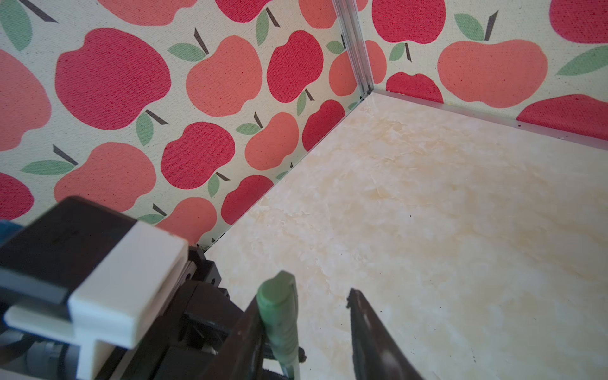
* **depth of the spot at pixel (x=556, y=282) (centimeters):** 27.2
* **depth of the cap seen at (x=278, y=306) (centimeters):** 7.2
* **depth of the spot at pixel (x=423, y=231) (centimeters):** 37.7
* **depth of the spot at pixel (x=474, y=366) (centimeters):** 26.3
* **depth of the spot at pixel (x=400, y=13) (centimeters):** 48.7
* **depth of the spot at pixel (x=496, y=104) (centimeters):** 45.2
